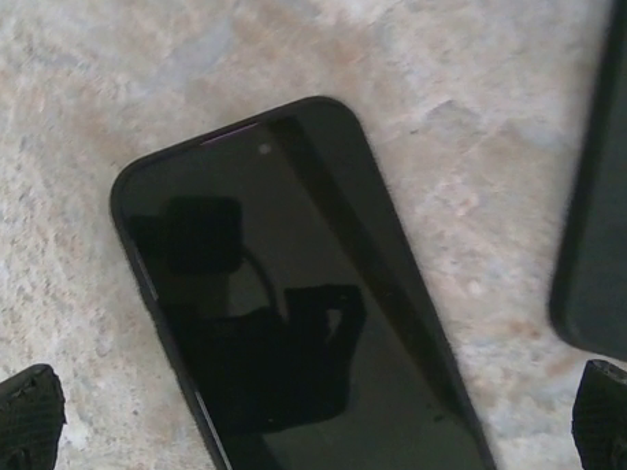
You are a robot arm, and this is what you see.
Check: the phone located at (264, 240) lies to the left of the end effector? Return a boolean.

true

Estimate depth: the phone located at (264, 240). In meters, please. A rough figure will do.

~0.15 metres

